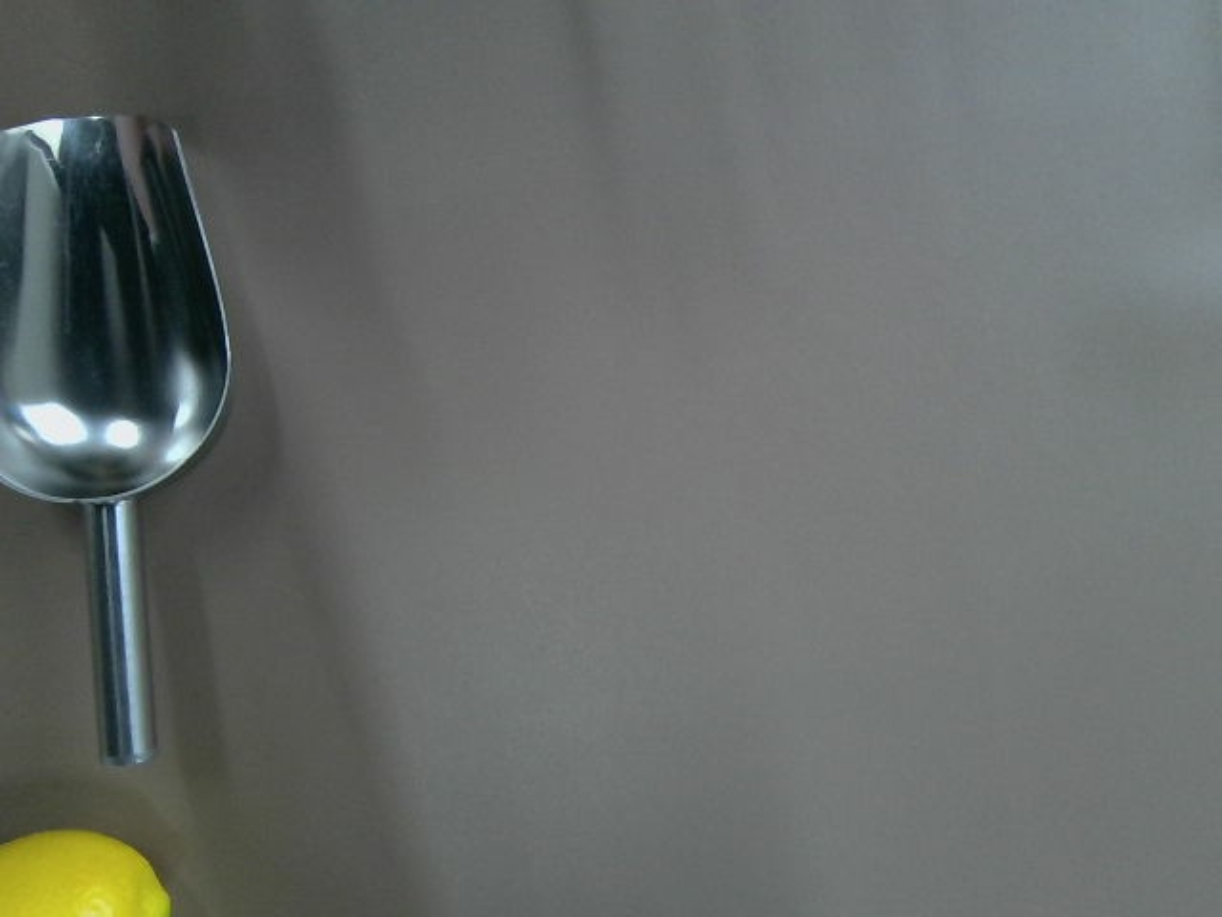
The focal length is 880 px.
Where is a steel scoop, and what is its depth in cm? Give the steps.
Pixel: (111, 319)
Edges: (115, 117), (115, 763)
Span in the image = 763 - 117 = 646 px
Actual span ≈ 23.8 cm
Depth = focal length · actual span / span in the image = 880 · 23.8 / 646 = 32.4 cm
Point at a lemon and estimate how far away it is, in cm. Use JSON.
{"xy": [58, 874], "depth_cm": 33.4}
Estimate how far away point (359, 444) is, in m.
0.365
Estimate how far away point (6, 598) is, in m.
0.358
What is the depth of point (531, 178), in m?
0.359
